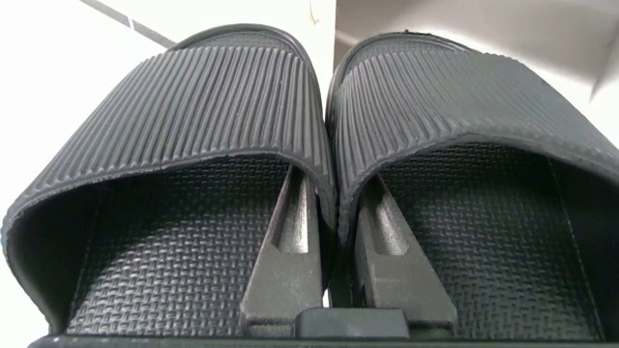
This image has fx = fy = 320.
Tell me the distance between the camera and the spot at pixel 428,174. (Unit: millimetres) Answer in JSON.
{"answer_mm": 107}
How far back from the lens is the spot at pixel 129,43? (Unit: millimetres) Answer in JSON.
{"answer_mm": 1413}
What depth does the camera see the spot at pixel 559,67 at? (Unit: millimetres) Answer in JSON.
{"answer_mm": 405}
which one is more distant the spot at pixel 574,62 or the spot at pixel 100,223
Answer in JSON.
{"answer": "spot at pixel 574,62"}
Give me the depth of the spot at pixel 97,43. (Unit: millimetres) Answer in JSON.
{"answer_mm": 1434}
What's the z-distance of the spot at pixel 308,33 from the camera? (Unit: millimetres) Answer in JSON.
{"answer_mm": 379}
